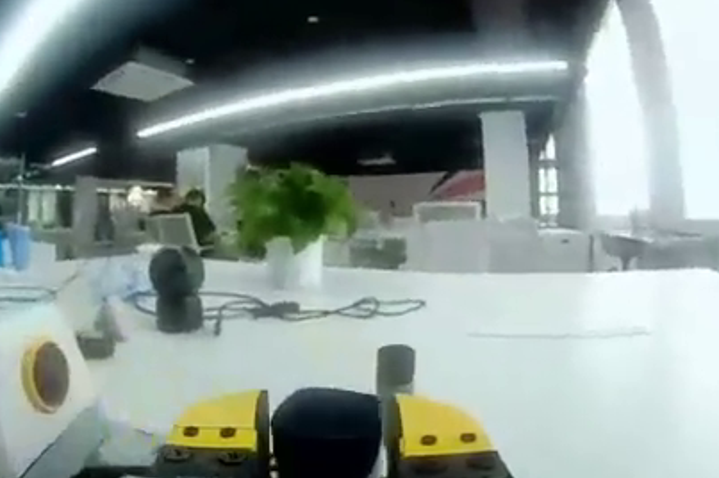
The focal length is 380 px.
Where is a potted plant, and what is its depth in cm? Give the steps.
Pixel: (288, 207)
Opposite edges: (240, 231), (356, 221)
Span in pixels = √((356 − 240)² + (231 − 221)²) = 116 px
Real span ≈ 28.7 cm
Depth = focal length × real span / span in pixels = 380 × 28.7 / 116 = 94.0 cm
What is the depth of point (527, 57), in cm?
348.3
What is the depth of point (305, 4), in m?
2.731
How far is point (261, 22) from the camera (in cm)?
293.1
